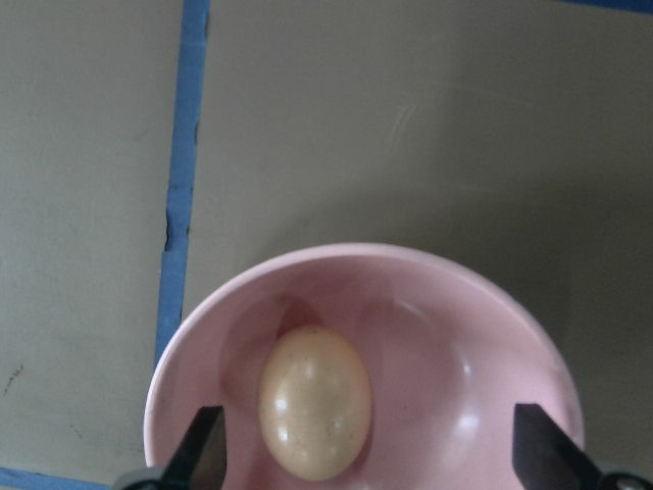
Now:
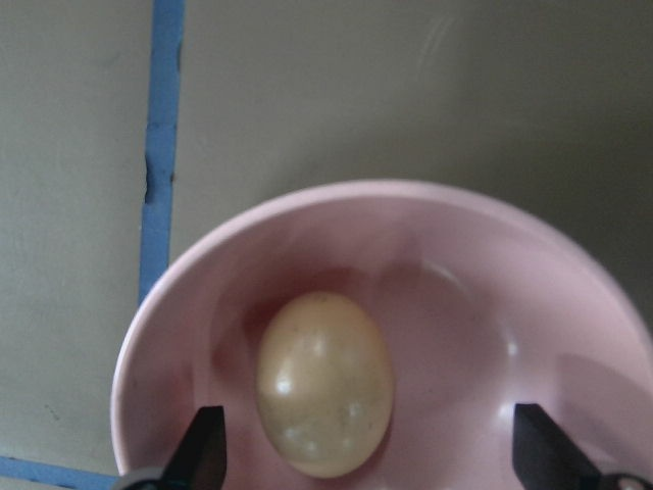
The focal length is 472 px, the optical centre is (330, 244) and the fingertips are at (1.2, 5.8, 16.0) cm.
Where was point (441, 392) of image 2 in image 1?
[412, 407]
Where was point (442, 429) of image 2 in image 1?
[414, 438]
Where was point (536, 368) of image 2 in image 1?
[488, 386]
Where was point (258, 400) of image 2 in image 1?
[260, 415]
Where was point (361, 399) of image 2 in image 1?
[344, 414]
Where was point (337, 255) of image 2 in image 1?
[325, 296]
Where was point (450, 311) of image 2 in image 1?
[419, 341]
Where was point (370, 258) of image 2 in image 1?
[353, 298]
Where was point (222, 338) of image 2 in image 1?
[230, 363]
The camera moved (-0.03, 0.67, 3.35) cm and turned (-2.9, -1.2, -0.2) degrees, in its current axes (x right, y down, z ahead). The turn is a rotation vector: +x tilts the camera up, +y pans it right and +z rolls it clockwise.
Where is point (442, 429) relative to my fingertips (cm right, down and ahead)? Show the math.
In image 1: (414, 438)
Lens distortion: small
Corrected for the turn = (414, 438) rotated by (2.9, 1.2, 0.2) degrees = (422, 412)
Disparity in x = 422 - 442 = -20 px
Pixels from centre = 422 - 330 = 92 px
Depth = (focal length * move right - pixels from centre * move ahead) / disparity = (472 * (-0.03) - 92 * 3.35) / (-20) = (-14.16 - 308.2) / (-20) = -322.36 / (-20) = 16.1 cm
Right of the camera = (x - centre x) * depth / focal length = (442 - 330) * 16.1 / 472 = 3.8 cm
Down from the camera = (y - centre y) * depth / focal length = (429 - 244) * 16.1 / 472 = 6.3 cm
Offset = (right, down, depth) - fingertips = (3.8, 6.3, 16.1) - (1.2, 5.8, 16.0) = (2.6, 0.5, 0.1) cm
Would the fingertips close on that exact spot? maybe
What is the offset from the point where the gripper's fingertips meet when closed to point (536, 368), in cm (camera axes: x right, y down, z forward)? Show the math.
In image 1: (488, 386)
Lens distortion: small
Corrected for the turn = (488, 386) rotated by (2.9, 1.2, 0.2) degrees = (496, 362)
Disparity in x = 496 - 536 = -40 px
Pixels from centre = 496 - 330 = 166 px
Depth = (focal length * move right - pixels from centre * move ahead) / disparity = (472 * (-0.03) - 166 * 3.35) / (-40) = (-14.16 - 556.1) / (-40) = -570.26 / (-40) = 14.3 cm
Right of the camera = (x - centre x) * depth / focal length = (536 - 330) * 14.3 / 472 = 6.2 cm
Down from the camera = (y - centre y) * depth / focal length = (368 - 244) * 14.3 / 472 = 3.8 cm
Offset = (right, down, depth) - fingertips = (6.2, 3.8, 14.3) - (1.2, 5.8, 16.0) = (5.0, -2.0, -1.7) cm
Would the fingertips close on that exact spot? no
